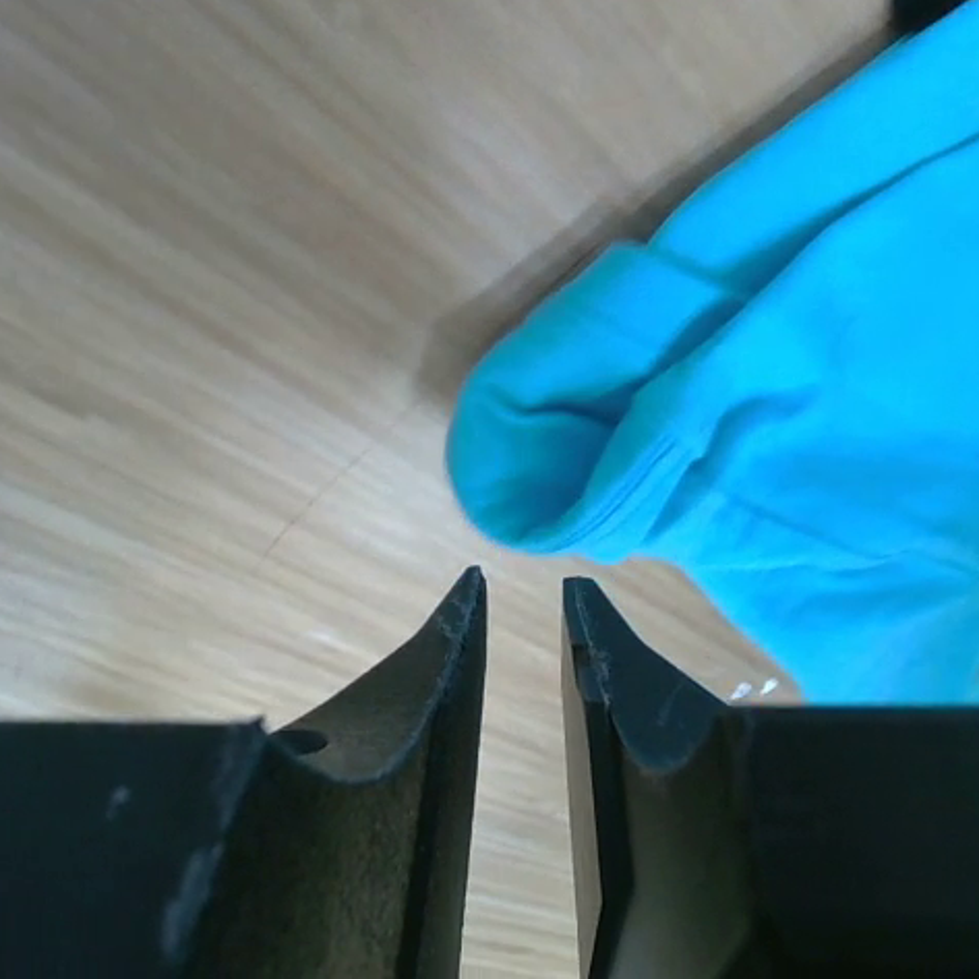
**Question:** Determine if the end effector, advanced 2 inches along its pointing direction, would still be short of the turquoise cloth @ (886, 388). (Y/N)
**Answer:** Y

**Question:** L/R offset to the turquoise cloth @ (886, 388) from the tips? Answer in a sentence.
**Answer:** The side-to-side move that centers the gripper on the turquoise cloth @ (886, 388) is 3.5 inches to the right.

